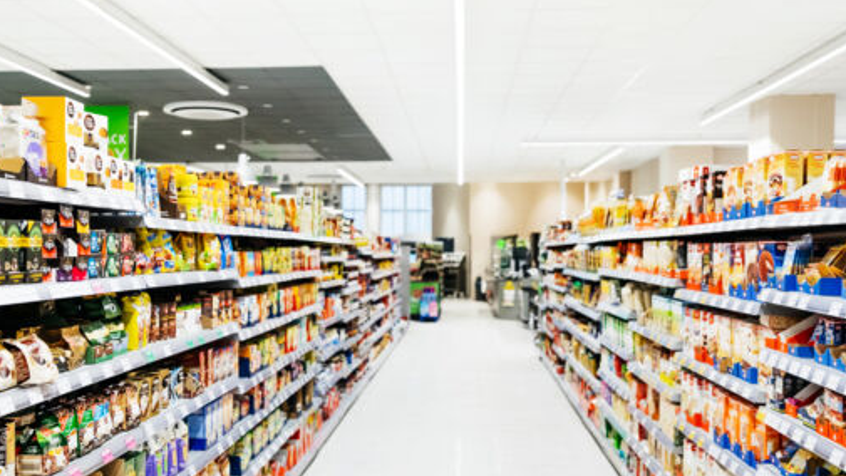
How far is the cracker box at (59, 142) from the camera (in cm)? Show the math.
Edge pixels: (58, 96), (59, 187)
Physical size ≈ 30.2 cm
Size in the image = √((59 - 58)² + (187 - 96)²) = 91 px
Focal length ≈ 670 px
Depth = focal length · physical size / size in the image = 670 · 30.2 / 91 = 222.4 cm
